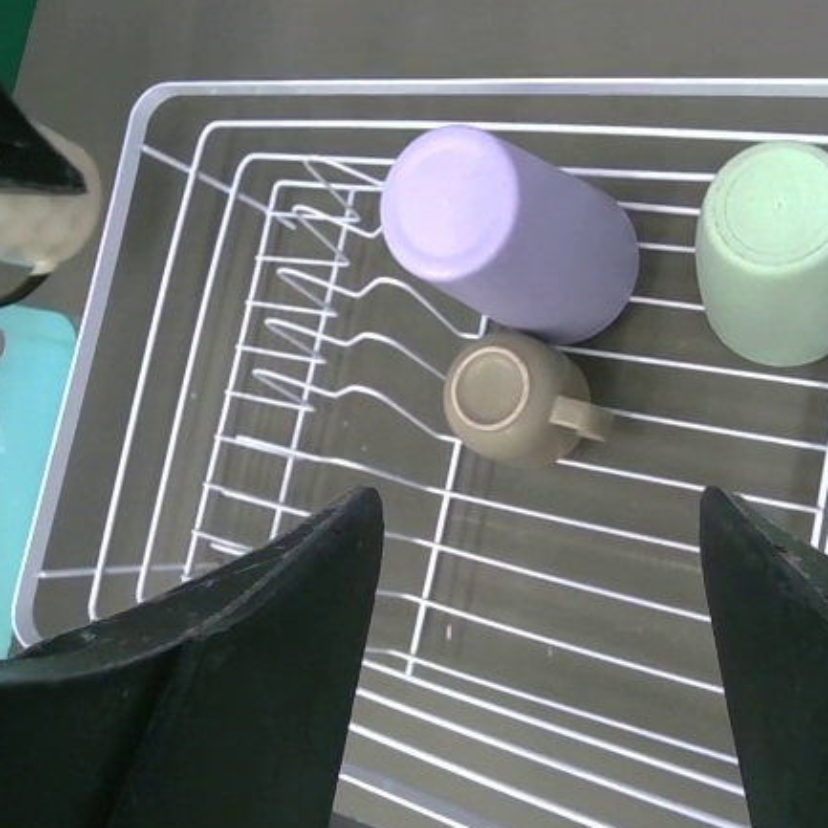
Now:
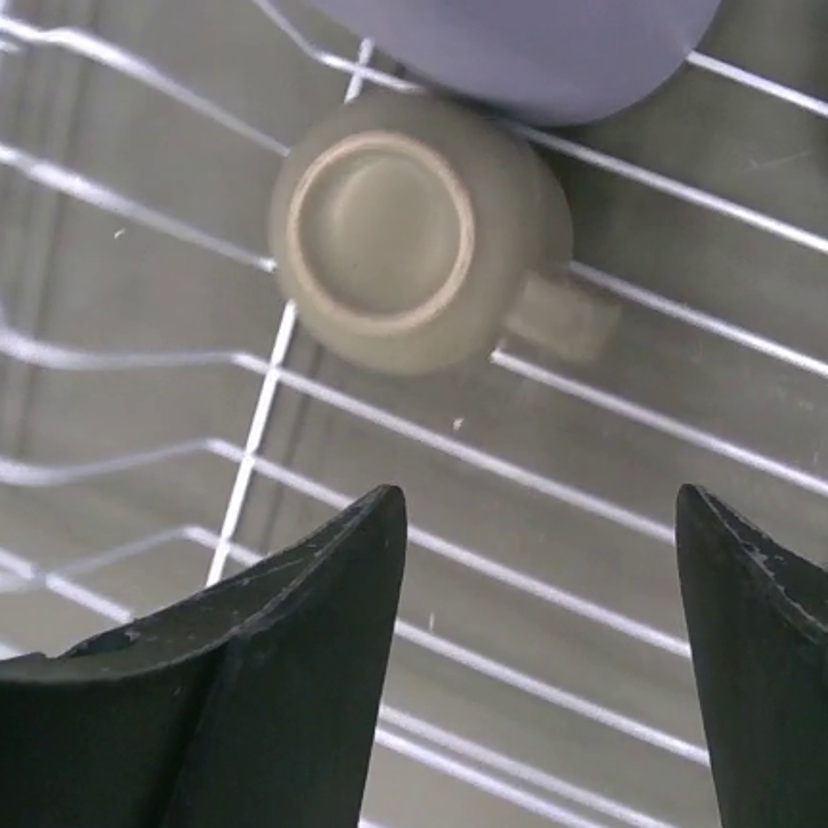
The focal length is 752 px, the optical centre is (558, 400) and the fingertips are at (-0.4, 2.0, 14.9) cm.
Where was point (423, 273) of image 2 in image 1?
[508, 402]
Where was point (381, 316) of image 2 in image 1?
[491, 424]
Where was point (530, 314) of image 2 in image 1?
[561, 415]
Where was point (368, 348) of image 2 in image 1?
[487, 441]
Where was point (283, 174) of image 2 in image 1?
[447, 384]
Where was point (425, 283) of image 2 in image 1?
[509, 406]
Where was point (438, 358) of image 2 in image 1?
[521, 439]
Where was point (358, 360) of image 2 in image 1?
[485, 454]
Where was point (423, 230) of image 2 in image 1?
[507, 383]
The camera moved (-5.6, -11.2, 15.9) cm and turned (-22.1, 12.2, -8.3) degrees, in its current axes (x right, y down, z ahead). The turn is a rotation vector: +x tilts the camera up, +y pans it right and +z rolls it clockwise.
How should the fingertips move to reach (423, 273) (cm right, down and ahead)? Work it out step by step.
In image 1: (508, 402)
Lens distortion: small
With the camera's turn undone = (508, 402) rotated by (22.1, -12.2, 8.3) degrees = (353, 69)
Shift in y = 69 - 273 = -204 px
Pixels from centre = 69 - 400 = -331 px
Depth = (focal length * move down - pixels from centre * move ahead) / shift = (752 * (-11.2) - (-331) * 15.9) / (-204) = (-8422.4 - (-5262.9)) / (-204) = -3159.5 / (-204) = 15.5 cm
Right of the camera = (x - centre x) * depth / focal length = (423 - 558) * 15.5 / 752 = -2.8 cm
Down from the camera = (y - centre y) * depth / focal length = (273 - 400) * 15.5 / 752 = -2.6 cm
From the fingertips = (right, down, depth) - fingertips = (-2.8, -2.6, 15.5) - (-0.4, 2.0, 14.9) = (-2.4, -4.6, 0.6) cm
Between the fingers? no
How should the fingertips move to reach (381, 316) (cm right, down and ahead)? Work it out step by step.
In image 1: (491, 424)
Lens distortion: small
With the camera's turn undone = (491, 424) rotated by (22.1, -12.2, 8.3) degrees = (331, 92)
Shift in y = 92 - 316 = -224 px
Pixels from centre = 92 - 400 = -308 px
Depth = (focal length * move down - pixels from centre * move ahead) / shift = (752 * (-11.2) - (-308) * 15.9) / (-224) = (-8422.4 - (-4897.2)) / (-224) = -3525.2 / (-224) = 15.7 cm
Right of the camera = (x - centre x) * depth / focal length = (381 - 558) * 15.7 / 752 = -3.7 cm
Down from the camera = (y - centre y) * depth / focal length = (316 - 400) * 15.7 / 752 = -1.8 cm
From the fingertips = (right, down, depth) - fingertips = (-3.7, -1.8, 15.7) - (-0.4, 2.0, 14.9) = (-3.3, -3.8, 0.8) cm
Between the fingers? no
